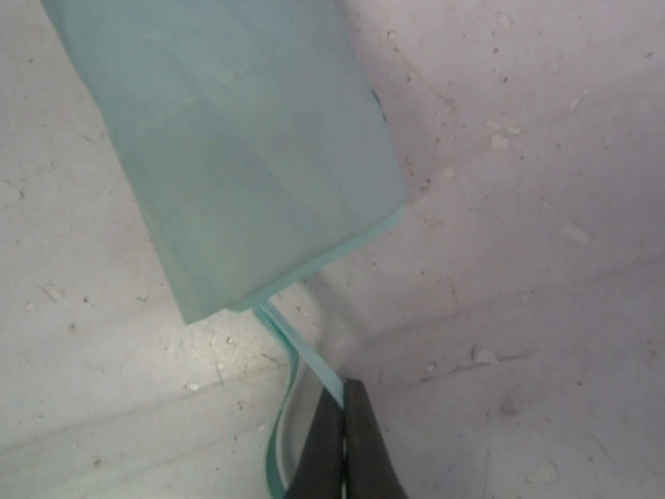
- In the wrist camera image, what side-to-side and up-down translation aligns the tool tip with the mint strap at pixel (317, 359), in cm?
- Left 0.9 cm and up 1.0 cm
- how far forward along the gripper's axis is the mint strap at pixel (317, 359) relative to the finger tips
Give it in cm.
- 0.7 cm
